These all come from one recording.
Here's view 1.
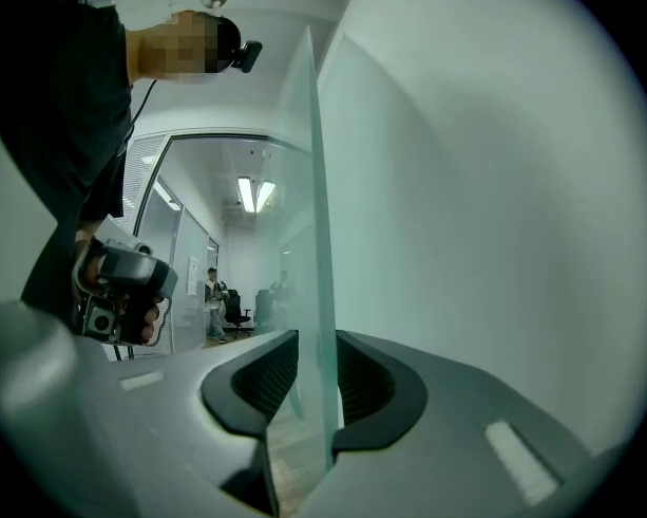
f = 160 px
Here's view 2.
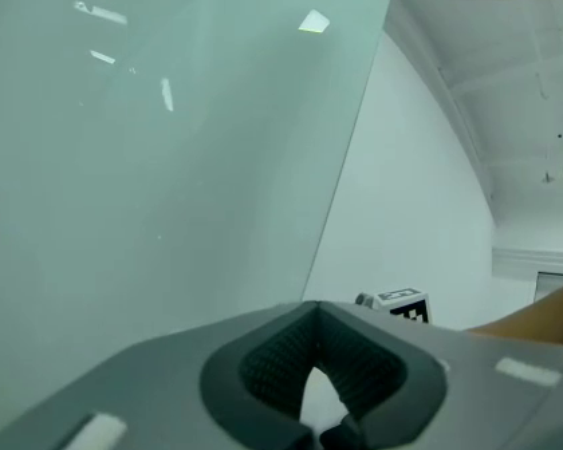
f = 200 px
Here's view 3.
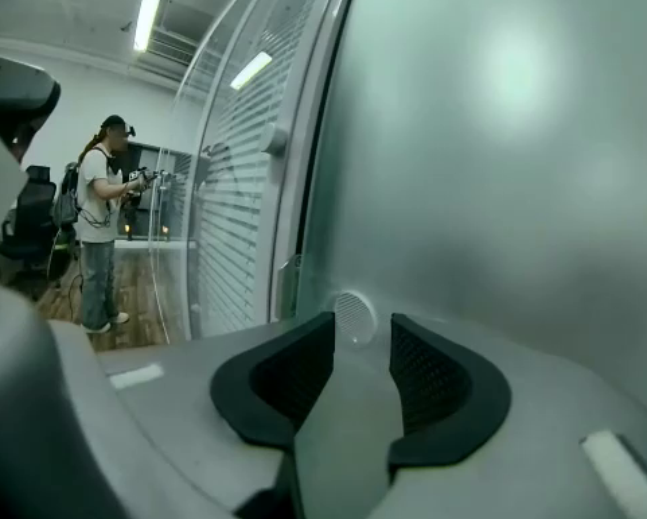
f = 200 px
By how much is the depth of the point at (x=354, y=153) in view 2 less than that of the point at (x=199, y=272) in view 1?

1.59 metres

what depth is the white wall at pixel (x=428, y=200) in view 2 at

around 0.85 metres

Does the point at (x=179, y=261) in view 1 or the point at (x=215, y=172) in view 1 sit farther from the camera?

the point at (x=215, y=172) in view 1

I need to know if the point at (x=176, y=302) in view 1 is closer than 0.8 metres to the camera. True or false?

false

